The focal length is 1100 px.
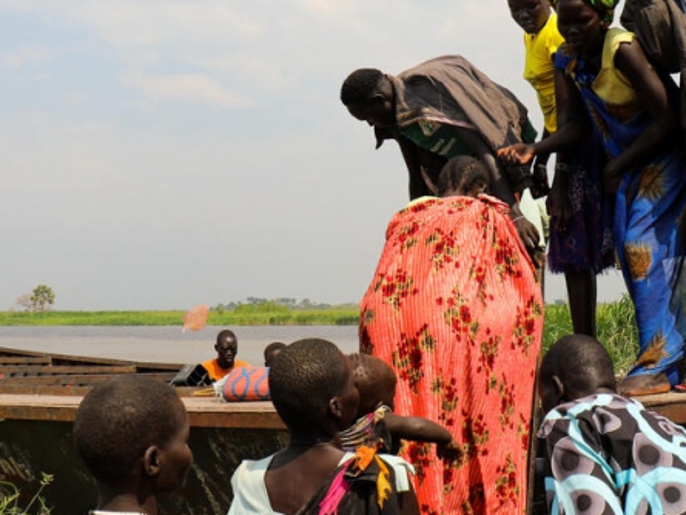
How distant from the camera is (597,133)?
149 inches

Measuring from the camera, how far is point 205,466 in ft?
11.6

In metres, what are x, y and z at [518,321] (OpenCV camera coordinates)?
(0.49, 0.18, 3.11)

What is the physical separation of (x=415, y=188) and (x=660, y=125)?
3.61 ft

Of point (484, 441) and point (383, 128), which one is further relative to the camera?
point (383, 128)

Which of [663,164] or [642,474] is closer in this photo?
[642,474]

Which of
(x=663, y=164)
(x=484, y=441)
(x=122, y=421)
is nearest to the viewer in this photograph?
(x=122, y=421)

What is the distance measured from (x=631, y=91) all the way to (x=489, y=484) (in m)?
1.38

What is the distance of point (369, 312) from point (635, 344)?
701 centimetres

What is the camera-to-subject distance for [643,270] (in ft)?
11.8

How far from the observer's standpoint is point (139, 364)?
8768mm

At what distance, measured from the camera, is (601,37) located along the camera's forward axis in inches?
140

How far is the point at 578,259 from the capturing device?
3980 millimetres

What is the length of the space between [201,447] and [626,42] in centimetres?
185

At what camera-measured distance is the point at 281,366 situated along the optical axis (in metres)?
2.19

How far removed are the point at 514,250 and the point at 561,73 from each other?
34.9 inches

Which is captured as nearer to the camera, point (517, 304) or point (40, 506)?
point (517, 304)

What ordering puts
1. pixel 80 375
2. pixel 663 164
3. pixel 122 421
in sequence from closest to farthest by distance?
pixel 122 421, pixel 663 164, pixel 80 375

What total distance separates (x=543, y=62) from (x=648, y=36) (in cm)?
57

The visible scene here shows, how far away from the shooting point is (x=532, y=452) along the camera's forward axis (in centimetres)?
293

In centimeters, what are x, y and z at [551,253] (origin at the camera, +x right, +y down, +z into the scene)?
(77, -1, 410)

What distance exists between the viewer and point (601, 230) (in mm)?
3907

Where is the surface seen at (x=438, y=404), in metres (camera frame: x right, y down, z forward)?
(0.26, 0.40, 2.97)
